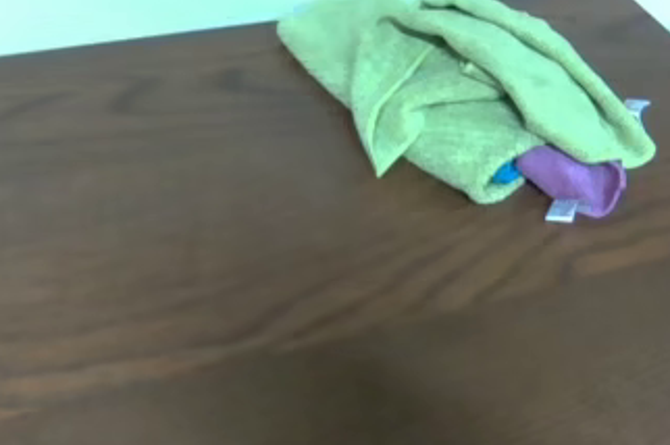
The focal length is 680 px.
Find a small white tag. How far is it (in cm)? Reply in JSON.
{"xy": [564, 208], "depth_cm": 49.3}
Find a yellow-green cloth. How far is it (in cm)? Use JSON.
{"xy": [462, 84], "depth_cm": 49.8}
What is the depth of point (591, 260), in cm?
48.2
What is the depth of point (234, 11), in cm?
65.7
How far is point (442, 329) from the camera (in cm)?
43.9
